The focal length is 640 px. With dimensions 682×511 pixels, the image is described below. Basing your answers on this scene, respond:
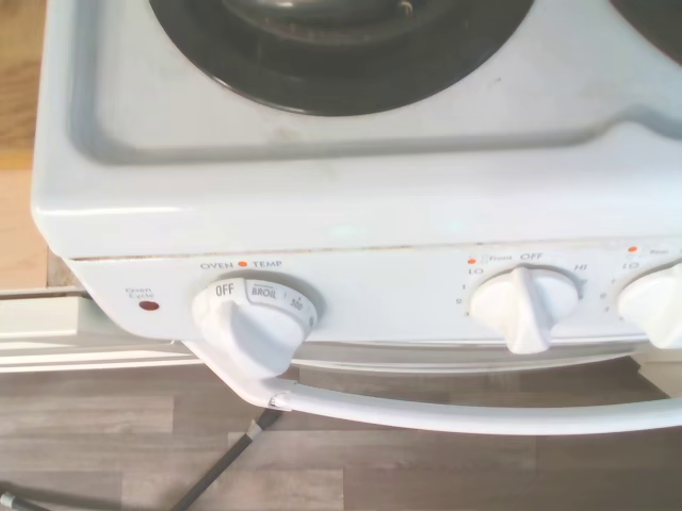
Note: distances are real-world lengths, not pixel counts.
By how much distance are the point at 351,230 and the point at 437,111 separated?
0.211ft

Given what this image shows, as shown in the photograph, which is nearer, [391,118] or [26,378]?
[391,118]

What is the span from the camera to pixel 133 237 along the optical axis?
0.28m

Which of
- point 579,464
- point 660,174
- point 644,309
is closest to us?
point 660,174

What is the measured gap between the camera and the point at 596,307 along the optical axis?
12.76 inches

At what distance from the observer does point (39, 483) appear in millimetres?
1167

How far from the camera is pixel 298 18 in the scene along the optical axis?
0.894 feet

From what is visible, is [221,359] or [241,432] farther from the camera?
[241,432]

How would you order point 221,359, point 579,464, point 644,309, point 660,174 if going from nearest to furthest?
1. point 660,174
2. point 644,309
3. point 221,359
4. point 579,464

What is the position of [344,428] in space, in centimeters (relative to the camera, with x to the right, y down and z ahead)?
(-1.0, 30.7, 115.7)

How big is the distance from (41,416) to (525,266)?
1.14 meters

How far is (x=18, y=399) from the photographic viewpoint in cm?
119.7

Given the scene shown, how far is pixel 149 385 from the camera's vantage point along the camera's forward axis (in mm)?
1191

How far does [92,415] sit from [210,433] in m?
0.22

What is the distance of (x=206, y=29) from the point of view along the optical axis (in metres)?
0.28

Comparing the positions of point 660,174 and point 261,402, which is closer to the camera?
point 660,174

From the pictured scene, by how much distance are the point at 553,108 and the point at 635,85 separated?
3.6 cm

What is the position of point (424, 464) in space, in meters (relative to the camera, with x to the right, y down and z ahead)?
(0.132, 0.365, 1.139)

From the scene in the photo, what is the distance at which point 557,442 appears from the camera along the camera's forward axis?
44.54 inches

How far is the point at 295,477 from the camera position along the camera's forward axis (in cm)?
114.8

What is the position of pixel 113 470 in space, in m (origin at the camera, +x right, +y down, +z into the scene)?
(-0.428, 0.382, 1.166)

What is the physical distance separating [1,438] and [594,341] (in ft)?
3.83

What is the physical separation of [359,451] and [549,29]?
979mm
